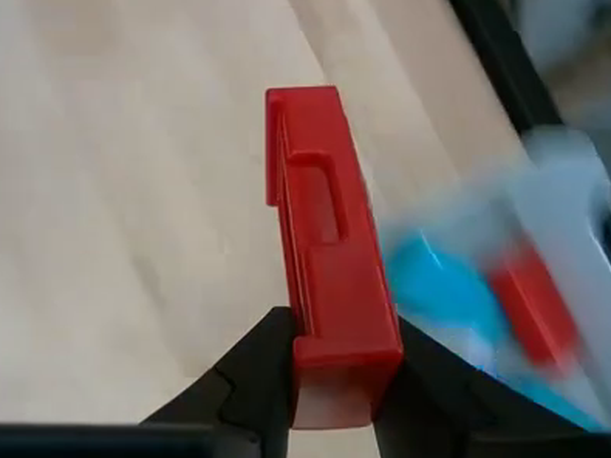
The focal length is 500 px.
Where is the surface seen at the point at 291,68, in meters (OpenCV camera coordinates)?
(-0.009, -0.097, 0.307)

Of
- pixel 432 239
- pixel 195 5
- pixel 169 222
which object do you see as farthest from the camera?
pixel 195 5

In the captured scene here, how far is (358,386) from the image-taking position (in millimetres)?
81

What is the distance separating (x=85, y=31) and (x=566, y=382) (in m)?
0.334

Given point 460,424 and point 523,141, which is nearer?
point 460,424

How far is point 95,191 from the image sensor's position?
0.274 meters

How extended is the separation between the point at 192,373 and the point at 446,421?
0.221 meters

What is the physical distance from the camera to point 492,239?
0.257m

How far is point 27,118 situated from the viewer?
277 mm

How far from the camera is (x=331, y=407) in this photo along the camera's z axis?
3.43 inches

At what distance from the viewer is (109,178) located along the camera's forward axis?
0.277 meters

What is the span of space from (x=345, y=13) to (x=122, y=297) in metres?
0.220

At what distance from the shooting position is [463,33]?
1.085 ft

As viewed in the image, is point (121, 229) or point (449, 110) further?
point (449, 110)

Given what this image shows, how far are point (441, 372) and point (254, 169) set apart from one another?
228mm

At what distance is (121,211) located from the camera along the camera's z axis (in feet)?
0.898

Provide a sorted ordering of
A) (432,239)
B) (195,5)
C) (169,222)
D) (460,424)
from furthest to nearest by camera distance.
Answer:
(195,5), (169,222), (432,239), (460,424)

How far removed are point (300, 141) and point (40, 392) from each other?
224 mm

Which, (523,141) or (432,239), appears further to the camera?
(523,141)

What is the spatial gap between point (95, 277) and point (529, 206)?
8.81 inches

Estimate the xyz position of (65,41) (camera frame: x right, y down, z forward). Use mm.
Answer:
(-142, -111, 289)

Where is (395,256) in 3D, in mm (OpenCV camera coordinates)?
(43, 13, 245)

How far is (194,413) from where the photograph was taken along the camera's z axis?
0.198ft
